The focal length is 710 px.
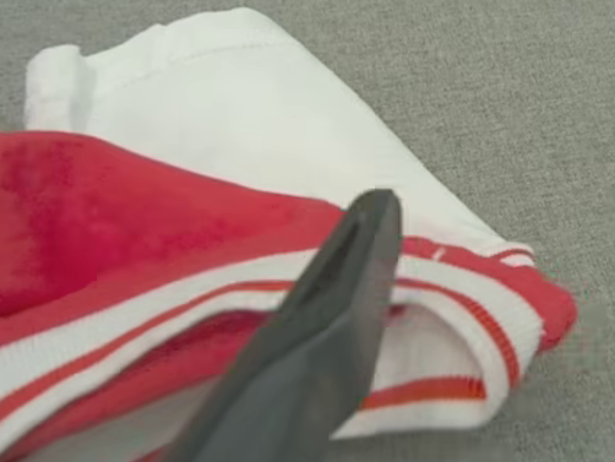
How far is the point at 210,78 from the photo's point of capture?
0.224 m

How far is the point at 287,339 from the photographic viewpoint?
0.279 ft

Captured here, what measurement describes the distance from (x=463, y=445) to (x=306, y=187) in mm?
78

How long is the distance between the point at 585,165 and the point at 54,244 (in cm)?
14.4

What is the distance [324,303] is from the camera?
8.9 centimetres

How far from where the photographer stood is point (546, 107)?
0.739ft

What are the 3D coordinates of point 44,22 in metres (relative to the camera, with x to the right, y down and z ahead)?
(-0.093, -0.077, 0.285)

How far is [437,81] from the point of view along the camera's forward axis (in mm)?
238

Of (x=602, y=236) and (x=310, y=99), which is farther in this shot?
(x=310, y=99)

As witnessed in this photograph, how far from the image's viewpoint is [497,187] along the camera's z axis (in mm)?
210

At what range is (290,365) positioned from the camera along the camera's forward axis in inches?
3.20

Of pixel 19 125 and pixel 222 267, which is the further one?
pixel 19 125

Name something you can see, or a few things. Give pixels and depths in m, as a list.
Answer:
- hem (471, 328): 0.111 m

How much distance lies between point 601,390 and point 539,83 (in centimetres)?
11.0

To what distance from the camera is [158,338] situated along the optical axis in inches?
5.42

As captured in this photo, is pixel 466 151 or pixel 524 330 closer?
pixel 524 330

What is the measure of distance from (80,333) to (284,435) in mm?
77

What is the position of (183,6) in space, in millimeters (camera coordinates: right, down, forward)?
(-46, -84, 280)
